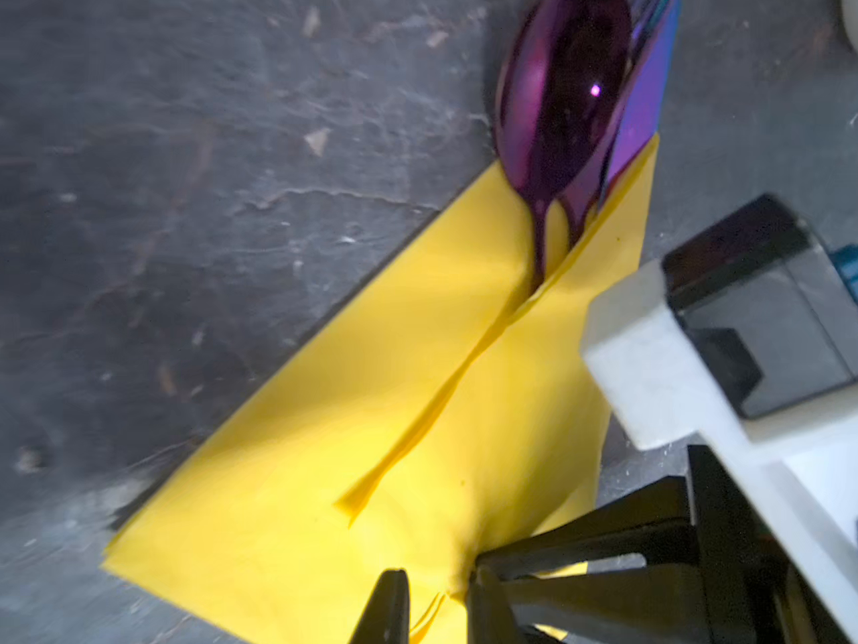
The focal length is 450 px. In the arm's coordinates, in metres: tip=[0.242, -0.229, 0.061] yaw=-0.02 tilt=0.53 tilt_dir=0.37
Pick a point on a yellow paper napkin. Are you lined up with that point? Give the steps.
Yellow paper napkin: pixel (376, 405)
Going straight down, the gripper lands at: (352, 478)
Offset right in the picture ~ 0.008 m
Offset up in the picture ~ 0.021 m
Picture right, in the arm's axes = (cos(yaw), sin(yaw)) = (cos(-0.02), sin(-0.02)) = (1.000, -0.020)
Picture up, in the arm's axes = (-sin(yaw), cos(yaw)) = (0.020, 1.000)
Move = offset right * picture right + offset up * picture up = 0.008 * (1.000, -0.020) + 0.021 * (0.020, 1.000) = (0.008, 0.021) m
Goal = tip + move = (0.242, -0.229) + (0.008, 0.021) = (0.250, -0.208) m
Length of the move = sqrt(0.008**2 + 0.021**2) = 0.022 m
Lined up (within 0.02 m)? 0.022 >= 0.02, so no
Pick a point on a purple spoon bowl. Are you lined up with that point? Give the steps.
Purple spoon bowl: pixel (563, 78)
Going straight down, the gripper lands at: (352, 478)
Offset right in the picture ~ 0.058 m
Offset up in the picture ~ 0.105 m
Picture right, in the arm's axes = (cos(yaw), sin(yaw)) = (cos(-0.02), sin(-0.02)) = (1.000, -0.020)
Picture up, in the arm's axes = (-sin(yaw), cos(yaw)) = (0.020, 1.000)
Move = offset right * picture right + offset up * picture up = 0.058 * (1.000, -0.020) + 0.105 * (0.020, 1.000) = (0.060, 0.104) m
Goal = tip + move = (0.242, -0.229) + (0.060, 0.104) = (0.302, -0.125) m
Length of the move = sqrt(0.060**2 + 0.104**2) = 0.120 m
Lined up (within 0.02 m)? 0.120 >= 0.02, so no
